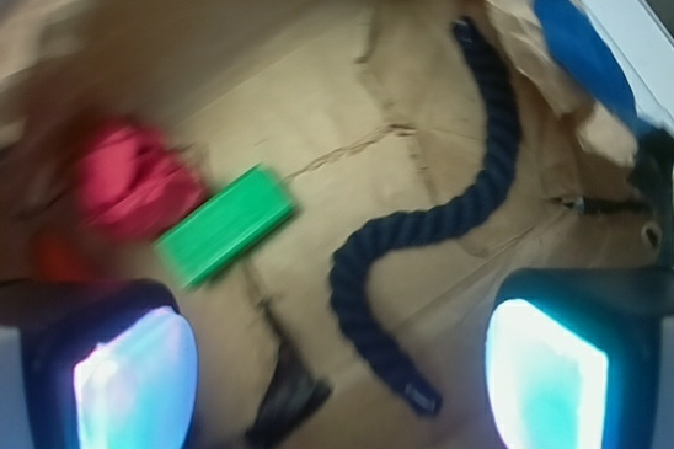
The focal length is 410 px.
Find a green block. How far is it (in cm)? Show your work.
Position in the image: (225, 225)
Endpoints: (207, 202), (245, 251)
Span in pixels = √((245 − 207)² + (251 − 202)²) = 62 px
Real span ≈ 3.1 cm
Depth = focal length × real span / span in pixels = 410 × 3.1 / 62 = 20.5 cm
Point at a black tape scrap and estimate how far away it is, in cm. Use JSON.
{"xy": [287, 399], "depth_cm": 19.6}
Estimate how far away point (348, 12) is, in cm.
23.1
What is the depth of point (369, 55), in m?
0.219
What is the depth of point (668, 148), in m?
0.099
